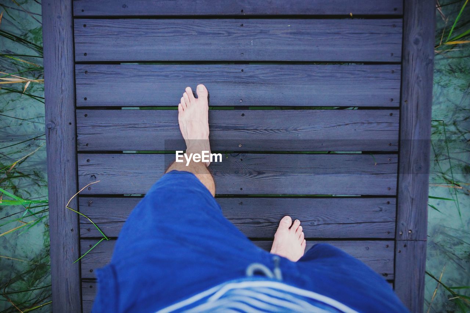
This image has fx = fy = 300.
how long is the thing, the wooden plank at (238, 40)
108.0 centimeters.
Quick one: depth of the wooden plank at (238, 40)?
98.8 centimeters.
